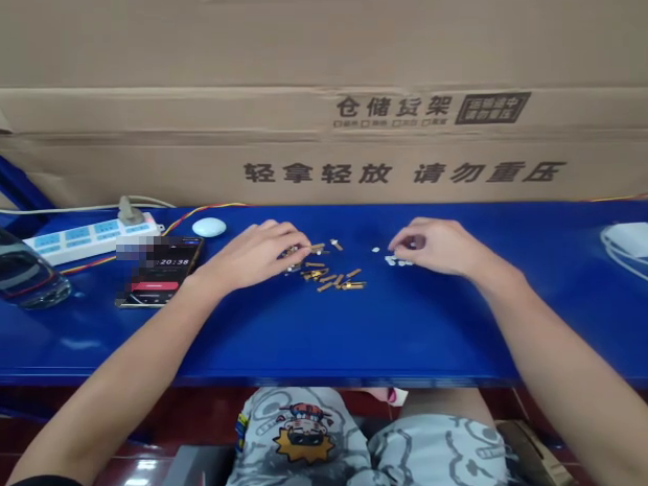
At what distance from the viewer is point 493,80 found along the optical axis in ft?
1.43

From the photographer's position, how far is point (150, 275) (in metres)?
0.44

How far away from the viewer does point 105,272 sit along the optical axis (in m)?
0.45

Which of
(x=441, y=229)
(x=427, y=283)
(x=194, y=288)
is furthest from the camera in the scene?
(x=427, y=283)

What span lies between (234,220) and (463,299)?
0.39 m

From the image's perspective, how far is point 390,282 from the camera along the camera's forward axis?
440 mm

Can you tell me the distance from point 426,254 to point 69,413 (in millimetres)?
408

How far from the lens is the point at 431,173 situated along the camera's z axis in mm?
549

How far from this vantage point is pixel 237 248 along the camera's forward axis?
38.3cm

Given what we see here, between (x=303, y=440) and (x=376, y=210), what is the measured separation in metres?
0.51

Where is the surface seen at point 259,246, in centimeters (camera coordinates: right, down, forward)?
(-7.5, 0.6, 38.2)

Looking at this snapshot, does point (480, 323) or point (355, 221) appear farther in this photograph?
point (355, 221)

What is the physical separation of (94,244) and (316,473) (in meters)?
0.53

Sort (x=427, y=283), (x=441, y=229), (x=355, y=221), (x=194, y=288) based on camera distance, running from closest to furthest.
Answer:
(x=194, y=288) → (x=441, y=229) → (x=427, y=283) → (x=355, y=221)

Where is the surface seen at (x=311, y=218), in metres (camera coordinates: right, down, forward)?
(-0.023, -0.055, 0.584)

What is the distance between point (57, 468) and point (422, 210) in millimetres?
643

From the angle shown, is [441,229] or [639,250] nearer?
[441,229]

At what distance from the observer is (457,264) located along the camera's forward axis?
375 millimetres

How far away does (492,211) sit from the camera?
0.64 metres

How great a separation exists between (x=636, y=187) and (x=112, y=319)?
87.8 centimetres

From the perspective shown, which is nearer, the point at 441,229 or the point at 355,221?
the point at 441,229

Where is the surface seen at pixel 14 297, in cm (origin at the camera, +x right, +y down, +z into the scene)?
(-41.1, 9.5, 40.8)

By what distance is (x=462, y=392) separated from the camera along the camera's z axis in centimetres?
54.2
